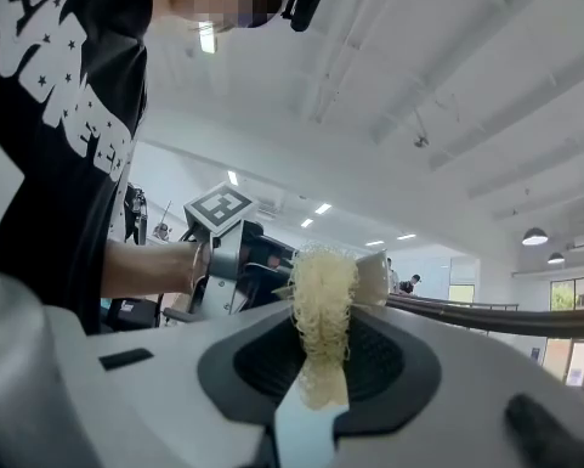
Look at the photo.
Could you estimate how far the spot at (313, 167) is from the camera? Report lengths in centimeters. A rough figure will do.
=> 285 centimeters
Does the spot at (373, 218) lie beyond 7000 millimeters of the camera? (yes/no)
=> no
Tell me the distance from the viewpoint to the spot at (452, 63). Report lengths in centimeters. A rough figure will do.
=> 113 centimeters
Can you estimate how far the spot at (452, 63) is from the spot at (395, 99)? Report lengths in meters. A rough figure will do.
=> 1.00 meters
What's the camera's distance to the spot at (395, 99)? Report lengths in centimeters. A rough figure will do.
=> 205 centimeters
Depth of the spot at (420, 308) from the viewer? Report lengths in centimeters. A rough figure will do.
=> 78 centimeters
